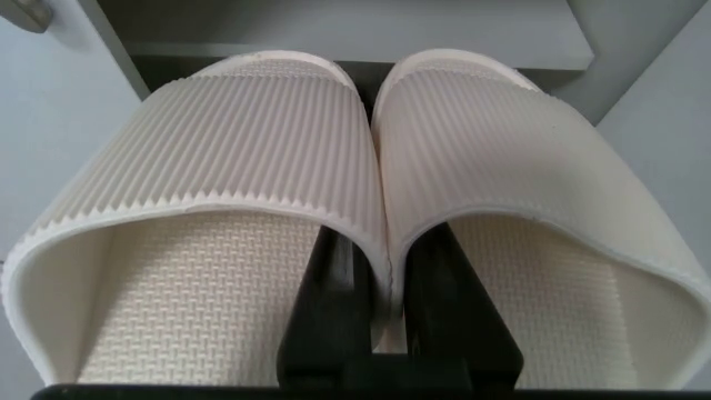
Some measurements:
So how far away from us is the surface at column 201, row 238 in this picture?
14.0cm
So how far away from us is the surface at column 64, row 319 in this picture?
13.2cm
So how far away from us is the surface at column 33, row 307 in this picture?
11.8cm
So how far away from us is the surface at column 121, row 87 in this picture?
22.7cm
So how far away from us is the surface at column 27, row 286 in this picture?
11.2cm
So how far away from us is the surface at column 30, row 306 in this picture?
11.6cm
